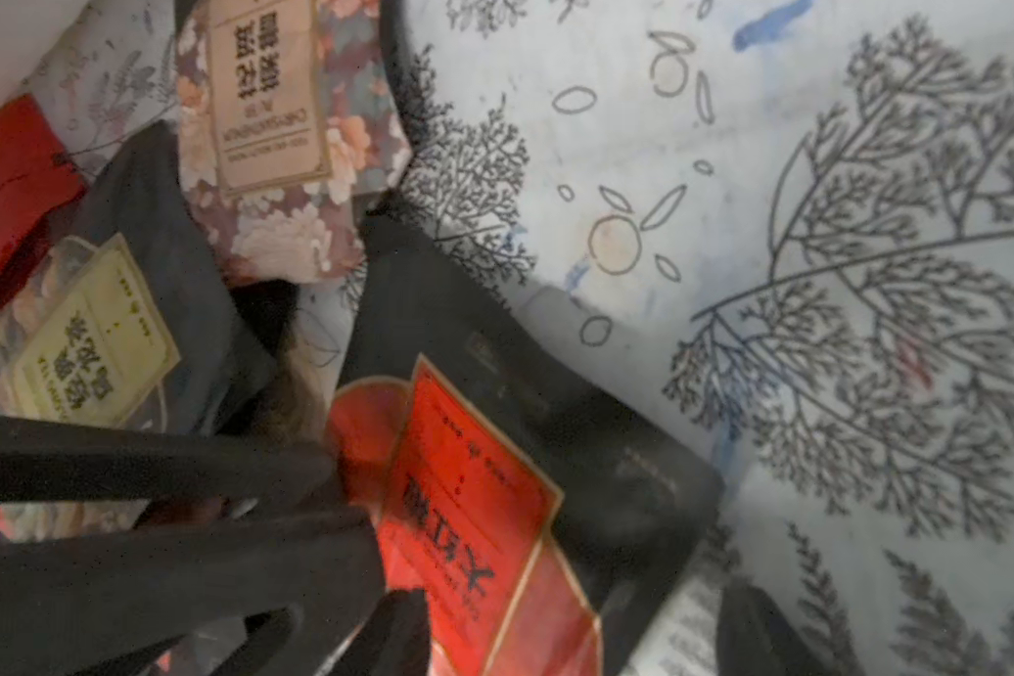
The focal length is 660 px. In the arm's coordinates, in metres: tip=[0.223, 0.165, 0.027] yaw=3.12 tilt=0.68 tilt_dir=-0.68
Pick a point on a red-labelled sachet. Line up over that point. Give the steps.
Red-labelled sachet: at (486, 527)
Where the gripper would land: (610, 592)
Offset right in the picture ≈ -0.023 m
Offset up in the picture ≈ 0.005 m
Picture right, in the arm's axes = (cos(yaw), sin(yaw)) = (cos(3.12), sin(3.12)) = (-1.000, 0.022)
Picture up, in the arm's axes = (-sin(yaw), cos(yaw)) = (-0.022, -1.000)
Move = offset right × picture right + offset up × picture up = -0.023 × (-1.000, 0.022) + 0.005 × (-0.022, -1.000) = (0.023, -0.006) m
Goal = tip + move = (0.223, 0.165) + (0.023, -0.006) = (0.246, 0.159) m
Distance to move = √(0.023² + (-0.006)²) = 0.024 m
Lined up before moving (within 0.02 m)? 0.024 ≥ 0.02, so no
